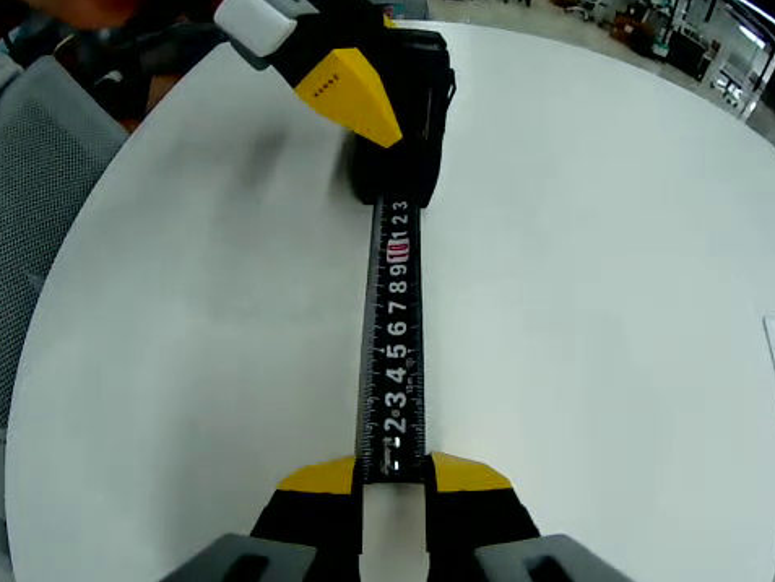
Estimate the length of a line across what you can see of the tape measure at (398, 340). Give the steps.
True size ≈ 2.2 cm
Endpoints: (364, 340), (421, 340)
Apparent size = 421 − 364 = 57 px
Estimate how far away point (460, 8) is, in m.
2.608
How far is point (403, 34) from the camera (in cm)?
13.1
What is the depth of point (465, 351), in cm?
14.9
